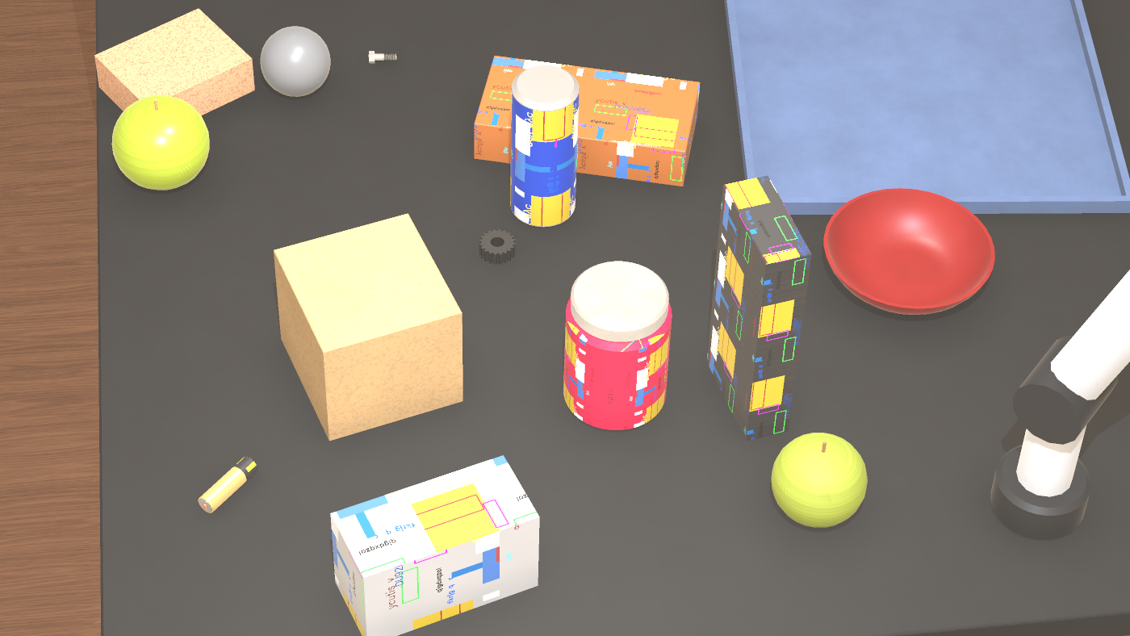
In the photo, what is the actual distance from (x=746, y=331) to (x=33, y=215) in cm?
167.2

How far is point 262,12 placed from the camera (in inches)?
87.81

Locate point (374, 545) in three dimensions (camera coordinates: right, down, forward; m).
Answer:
(-0.130, 0.155, 1.720)

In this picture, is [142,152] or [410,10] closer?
[142,152]

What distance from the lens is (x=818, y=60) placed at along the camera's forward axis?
86.52 inches

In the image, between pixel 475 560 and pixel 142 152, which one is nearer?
pixel 475 560

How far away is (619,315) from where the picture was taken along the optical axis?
1828 mm

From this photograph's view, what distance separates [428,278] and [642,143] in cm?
27.9

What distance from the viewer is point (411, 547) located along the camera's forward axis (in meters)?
1.72

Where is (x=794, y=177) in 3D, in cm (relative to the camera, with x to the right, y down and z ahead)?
(19.1, -11.7, 209.5)

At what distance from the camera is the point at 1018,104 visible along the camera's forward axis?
7.099ft

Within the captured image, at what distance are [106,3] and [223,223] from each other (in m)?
0.30

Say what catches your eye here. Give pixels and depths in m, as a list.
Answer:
- box (370, 326): 1.835 m
- battery (228, 484): 1.839 m

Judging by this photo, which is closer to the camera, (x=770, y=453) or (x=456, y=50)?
(x=770, y=453)

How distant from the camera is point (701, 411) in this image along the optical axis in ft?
6.29

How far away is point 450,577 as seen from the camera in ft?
5.72

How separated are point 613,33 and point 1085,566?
67.5 centimetres

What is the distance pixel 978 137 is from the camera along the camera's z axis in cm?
213.4
